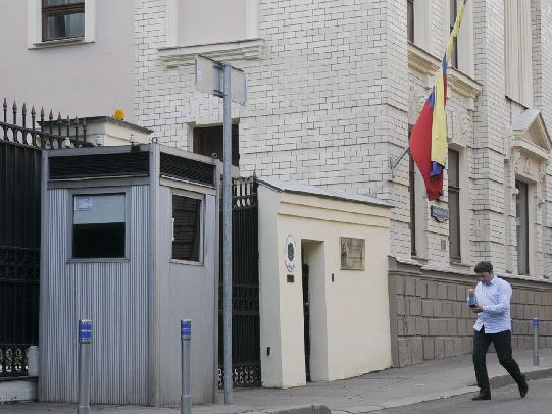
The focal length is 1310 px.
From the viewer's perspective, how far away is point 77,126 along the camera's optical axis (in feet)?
51.0

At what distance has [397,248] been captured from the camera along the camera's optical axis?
2294 cm

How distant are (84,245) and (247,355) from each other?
14.8 ft

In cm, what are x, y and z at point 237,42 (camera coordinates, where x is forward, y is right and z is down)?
(2358, -70, -296)

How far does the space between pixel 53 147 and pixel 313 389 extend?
202 inches

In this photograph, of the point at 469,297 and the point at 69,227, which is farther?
the point at 469,297

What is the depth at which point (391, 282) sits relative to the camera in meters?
21.7

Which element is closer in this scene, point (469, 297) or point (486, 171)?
point (469, 297)

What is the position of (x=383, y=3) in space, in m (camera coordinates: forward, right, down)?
(22.51, 1.83, -3.48)

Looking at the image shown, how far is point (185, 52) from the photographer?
2394cm

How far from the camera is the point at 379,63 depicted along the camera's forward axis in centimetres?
2254

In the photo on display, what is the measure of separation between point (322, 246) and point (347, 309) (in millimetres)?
1307

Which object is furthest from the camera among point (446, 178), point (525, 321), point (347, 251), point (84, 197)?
point (525, 321)

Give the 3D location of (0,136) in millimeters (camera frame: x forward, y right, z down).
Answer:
(14273, -3012, -776)

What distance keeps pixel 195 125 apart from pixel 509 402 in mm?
10371

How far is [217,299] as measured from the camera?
14822mm

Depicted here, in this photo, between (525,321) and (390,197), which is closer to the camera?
(390,197)

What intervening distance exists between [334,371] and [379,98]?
536cm

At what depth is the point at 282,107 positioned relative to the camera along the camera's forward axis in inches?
917

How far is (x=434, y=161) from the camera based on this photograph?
74.2 ft

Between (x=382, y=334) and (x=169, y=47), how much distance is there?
269 inches

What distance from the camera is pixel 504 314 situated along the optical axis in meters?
16.3

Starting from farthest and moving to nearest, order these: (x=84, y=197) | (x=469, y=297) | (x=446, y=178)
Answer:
(x=446, y=178), (x=469, y=297), (x=84, y=197)
